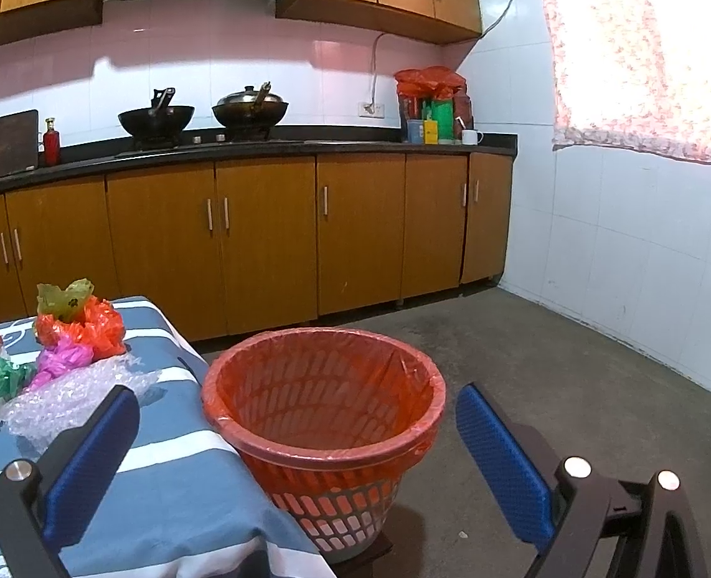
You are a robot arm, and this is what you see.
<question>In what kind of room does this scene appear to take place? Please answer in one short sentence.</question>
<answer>The scene appears to take place in a kitchen.</answer>
<question>From the camera, how far is the surface at <583, 404> (cm)? Just the number.</question>
<answer>109.7</answer>
<question>What's the depth to the surface at <612, 377> (cm)? Just the number.</question>
<answer>122.2</answer>
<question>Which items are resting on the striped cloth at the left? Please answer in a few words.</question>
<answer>Crumpled colored plastic bags and bubble wrap.</answer>
<question>How far into the scene is the bin @ <327, 425>, counting from the camera (cm)? Just the number.</question>
<answer>57.7</answer>
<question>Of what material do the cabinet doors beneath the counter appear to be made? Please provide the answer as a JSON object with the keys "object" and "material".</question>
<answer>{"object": "cabinet doors", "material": "wood"}</answer>
